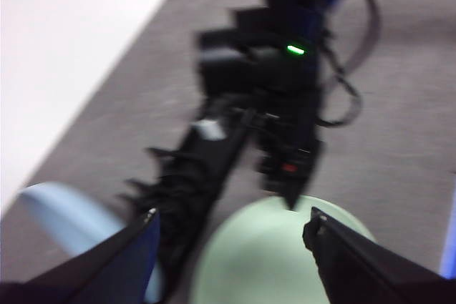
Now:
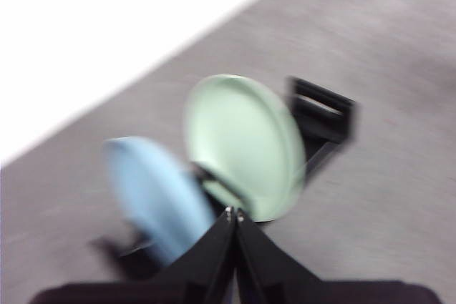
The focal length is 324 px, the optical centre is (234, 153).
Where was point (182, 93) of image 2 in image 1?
[114, 121]
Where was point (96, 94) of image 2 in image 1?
[35, 156]
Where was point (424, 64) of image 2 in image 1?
hidden
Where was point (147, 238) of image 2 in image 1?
hidden
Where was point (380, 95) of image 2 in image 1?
hidden
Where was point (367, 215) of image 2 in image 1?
hidden
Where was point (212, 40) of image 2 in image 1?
[128, 61]
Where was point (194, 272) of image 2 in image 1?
on the gripper
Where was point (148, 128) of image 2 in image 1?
[92, 167]
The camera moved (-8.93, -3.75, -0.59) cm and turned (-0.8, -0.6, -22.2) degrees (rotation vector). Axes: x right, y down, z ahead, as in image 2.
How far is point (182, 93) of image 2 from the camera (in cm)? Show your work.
In image 1: (114, 121)
Lens distortion: small
Without the rotation = (114, 121) rotated by (0.8, 0.6, 22.2) degrees = (139, 74)
Shift in x = 139 - 182 = -43 px
Pixels from centre = 139 - 234 = -95 px
Depth = (focal length · move right - pixels from centre · move ahead) / shift = (324 · (-8.93) - (-95) · (-0.59)) / (-43) = (-2893.32 - 56.05) / (-43) = -2949.37 / (-43) = 68.6 cm
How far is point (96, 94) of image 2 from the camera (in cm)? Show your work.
In image 1: (35, 156)
Lens distortion: small
Without the rotation = (35, 156) rotated by (0.8, 0.6, 22.2) degrees = (54, 77)
Shift in x = 54 - 96 = -42 px
Pixels from centre = 54 - 234 = -180 px
Depth = (focal length · move right - pixels from centre · move ahead) / shift = (324 · (-8.93) - (-180) · (-0.59)) / (-42) = (-2893.32 - 106.2) / (-42) = -2999.52 / (-42) = 71.4 cm
